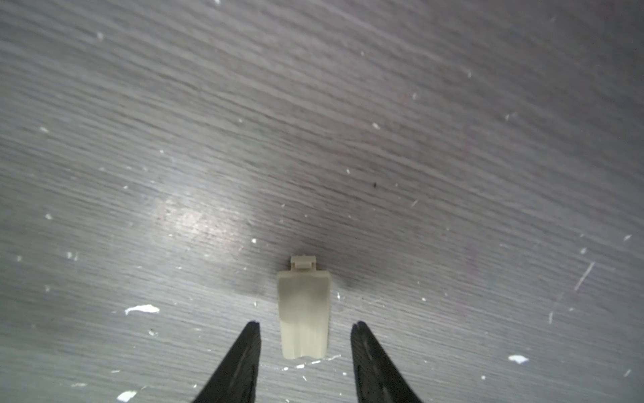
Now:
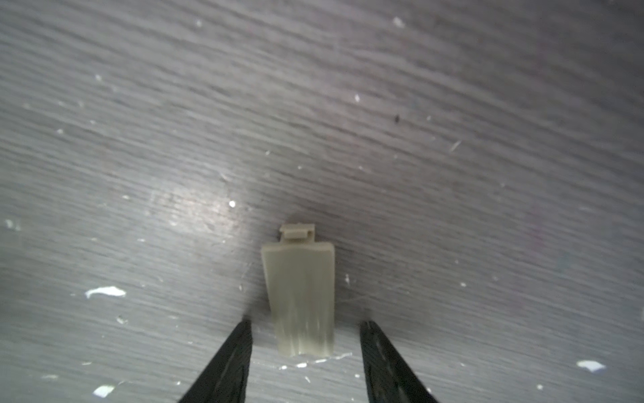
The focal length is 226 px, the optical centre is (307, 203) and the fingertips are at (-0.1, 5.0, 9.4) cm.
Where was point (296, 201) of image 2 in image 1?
[302, 239]
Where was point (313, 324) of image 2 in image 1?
[312, 332]
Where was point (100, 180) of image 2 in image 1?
[152, 223]
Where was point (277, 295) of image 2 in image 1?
[285, 310]
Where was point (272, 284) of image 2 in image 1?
[282, 302]
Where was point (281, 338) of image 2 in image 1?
[285, 344]
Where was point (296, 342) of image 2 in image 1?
[297, 347]
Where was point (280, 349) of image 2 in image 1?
[284, 353]
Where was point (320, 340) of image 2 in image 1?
[317, 345]
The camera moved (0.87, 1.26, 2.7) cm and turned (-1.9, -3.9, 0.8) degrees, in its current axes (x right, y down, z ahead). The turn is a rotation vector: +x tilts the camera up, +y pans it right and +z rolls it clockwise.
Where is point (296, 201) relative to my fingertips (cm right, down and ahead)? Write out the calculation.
In image 1: (302, 239)
Lens distortion: small, but non-square pixels can throw off triangulation
Depth by eye ≈ 7.6 cm
Right of the camera = (x − centre x) × depth ÷ focal length = (296 − 307) × 7.6 ÷ 226 = -0.4 cm
Down from the camera = (y − centre y) × depth ÷ focal length = (201 − 203) × 7.6 ÷ 226 = -0.1 cm
Offset = (right, down, depth) − fingertips = (-0.4, -0.1, 7.6) − (-0.1, 5.0, 9.4) = (-0.3, -5.1, -1.8) cm
Between the fingers? no
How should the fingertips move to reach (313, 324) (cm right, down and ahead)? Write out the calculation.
In image 1: (312, 332)
Lens distortion: small
Without the rotation = (312, 332) rotated by (1.9, 3.9, -0.8) degrees = (329, 323)
Parallax in x = 329 − 313 = 16 px
Pixels from centre = 329 − 307 = 22 px
Depth = (focal length × move right − pixels from centre × move ahead) ÷ parallax = (226 × 0.87 − 22 × 2.7) ÷ 16 = (196.62 − 59.4) ÷ 16 = 137.22 ÷ 16 = 8.6 cm
Right of the camera ≈ 0.2 cm
Down from the camera ≈ 4.3 cm
Offset = (right, down, depth) − fingertips = (0.2, 4.3, 8.6) − (-0.1, 5.0, 9.4) = (0.3, -0.7, -0.8) cm
Between the fingers? maybe
